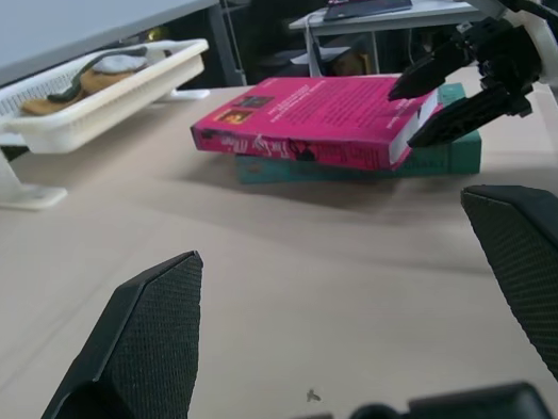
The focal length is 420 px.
[request] Is the distance from the camera to the spot at pixel (413, 390) smaller than the distance from the camera to the thinner teal book seen at (453, 157)? Return a boolean. If it isn't there, say "can't see it".
[reply] true
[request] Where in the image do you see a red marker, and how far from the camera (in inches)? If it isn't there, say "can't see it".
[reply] can't see it
